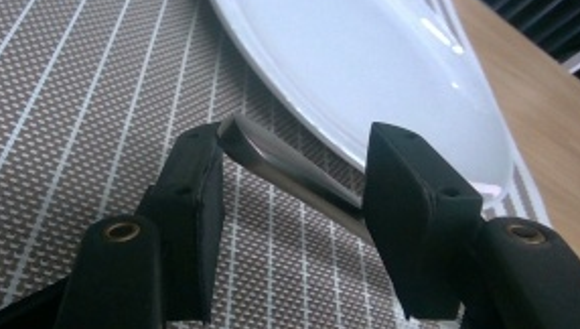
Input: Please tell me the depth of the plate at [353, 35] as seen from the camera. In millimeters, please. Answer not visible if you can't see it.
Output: 251 millimetres.
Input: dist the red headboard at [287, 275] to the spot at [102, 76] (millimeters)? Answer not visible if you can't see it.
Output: not visible
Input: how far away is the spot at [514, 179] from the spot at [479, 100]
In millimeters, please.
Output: 56 millimetres.
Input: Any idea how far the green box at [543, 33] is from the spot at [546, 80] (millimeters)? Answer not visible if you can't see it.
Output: not visible
